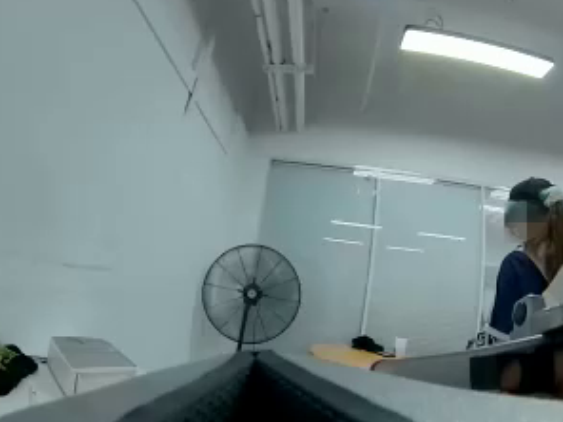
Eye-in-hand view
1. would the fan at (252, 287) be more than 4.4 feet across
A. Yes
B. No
B. No
